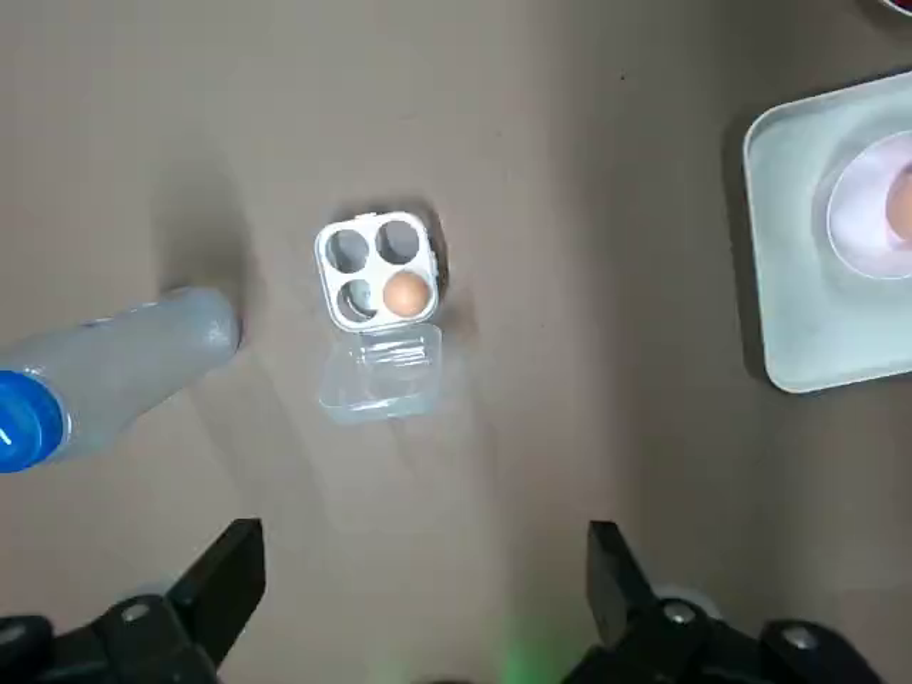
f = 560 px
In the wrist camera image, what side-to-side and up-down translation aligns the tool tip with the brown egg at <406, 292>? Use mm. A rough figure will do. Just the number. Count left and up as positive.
(42, 58)
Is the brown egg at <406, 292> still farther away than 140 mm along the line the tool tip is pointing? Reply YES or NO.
YES
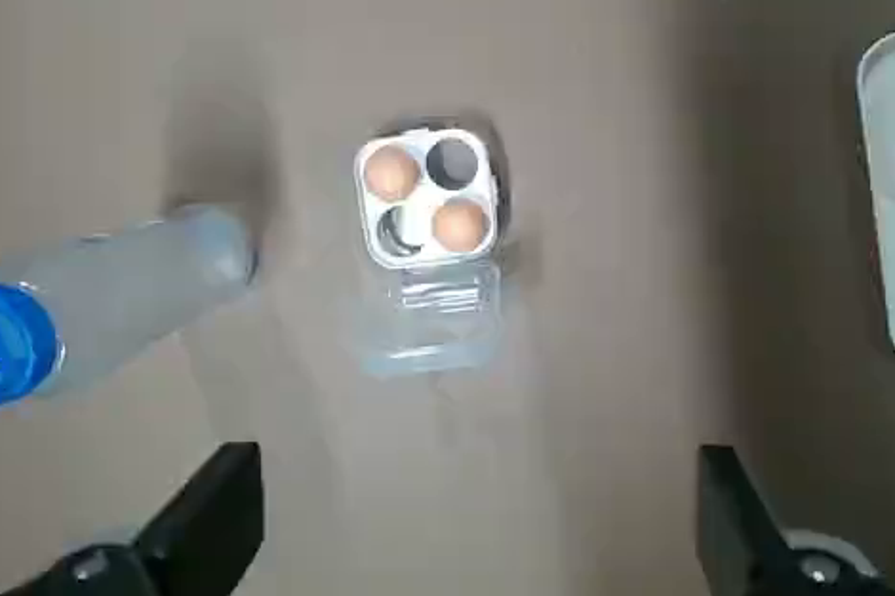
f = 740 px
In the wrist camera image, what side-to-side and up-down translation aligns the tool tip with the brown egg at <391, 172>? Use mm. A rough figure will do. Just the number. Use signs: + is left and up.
(98, 32)
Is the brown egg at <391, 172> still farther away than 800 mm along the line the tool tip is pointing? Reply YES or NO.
NO
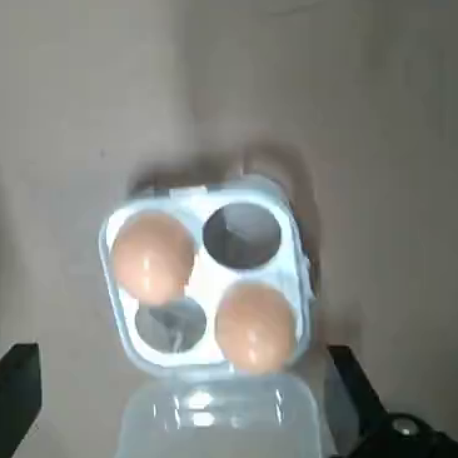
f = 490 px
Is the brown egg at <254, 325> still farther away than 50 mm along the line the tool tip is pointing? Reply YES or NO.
YES
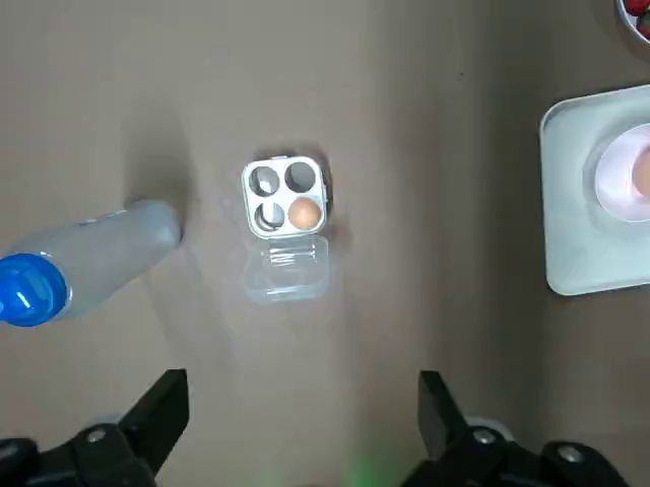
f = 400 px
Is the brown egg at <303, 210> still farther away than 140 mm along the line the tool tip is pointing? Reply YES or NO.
YES
